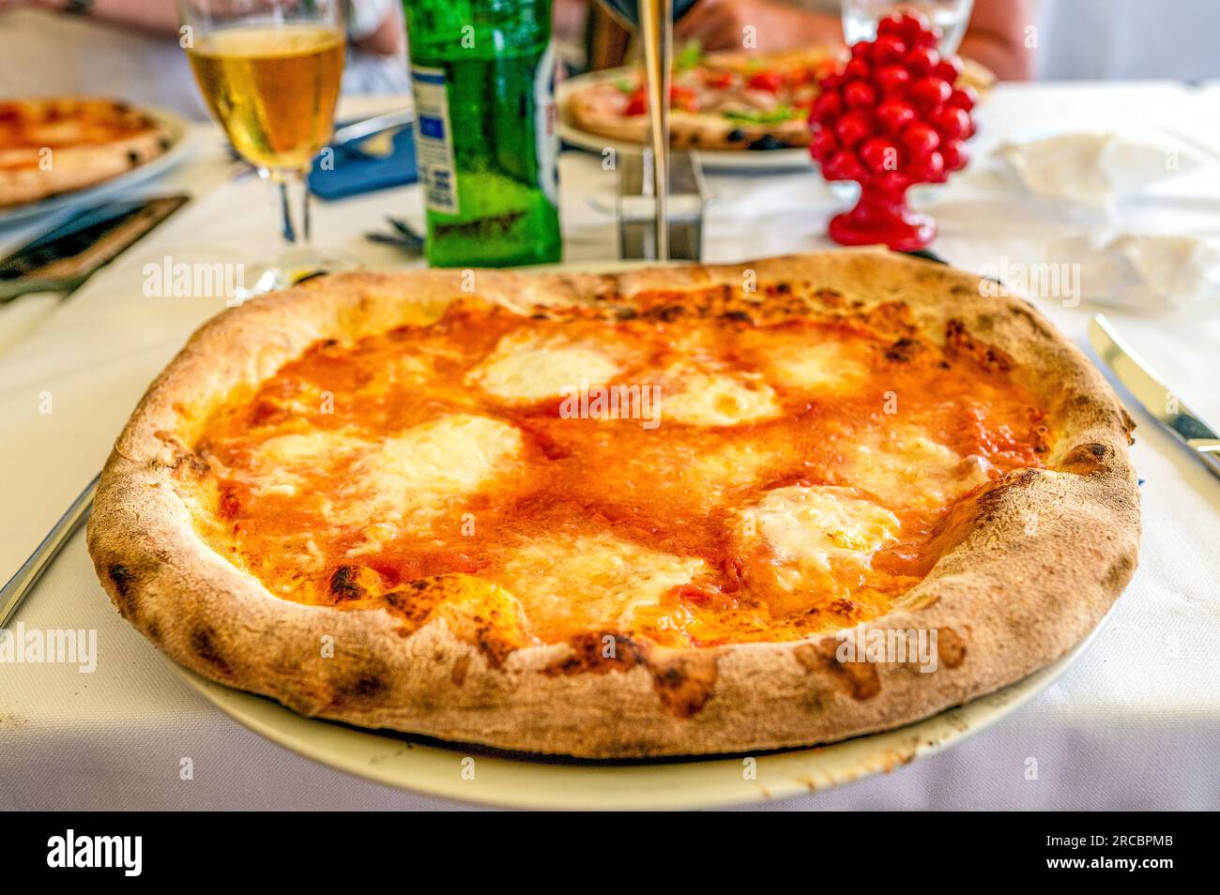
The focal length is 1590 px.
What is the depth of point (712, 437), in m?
0.59
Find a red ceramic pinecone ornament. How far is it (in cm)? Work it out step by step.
Pixel: (892, 130)
Opposite edges: (873, 243), (911, 13)
Apparent size = sqrt((911 - 873)^2 + (243 - 13)^2) = 233 px
Actual size ≈ 11.4 cm
Distance from the camera = focal length * actual size / apparent size = 1590 * 11.4 / 233 = 77.8 cm
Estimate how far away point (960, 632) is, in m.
0.46
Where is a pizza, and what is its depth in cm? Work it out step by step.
Pixel: (623, 499)
Opposite edges: (97, 513), (1136, 492)
Apparent size = sqrt((1136 - 97)^2 + (513 - 492)^2) = 1039 px
Actual size ≈ 35.6 cm
Distance from the camera = focal length * actual size / apparent size = 1590 * 35.6 / 1039 = 54.5 cm
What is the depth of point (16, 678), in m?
0.49
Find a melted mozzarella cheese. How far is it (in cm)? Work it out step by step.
Pixel: (589, 580)
Opposite edges: (499, 582), (704, 569)
Apparent size = sqrt((704 - 499)^2 + (582 - 569)^2) = 205 px
Actual size ≈ 6.6 cm
Distance from the camera = focal length * actual size / apparent size = 1590 * 6.6 / 205 = 51.2 cm
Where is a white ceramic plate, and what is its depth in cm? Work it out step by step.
Pixel: (613, 781)
Opposite edges: (218, 707), (1096, 634)
Apparent size = sqrt((1096 - 218)^2 + (707 - 634)^2) = 881 px
Actual size ≈ 24.1 cm
Distance from the camera = focal length * actual size / apparent size = 1590 * 24.1 / 881 = 43.5 cm
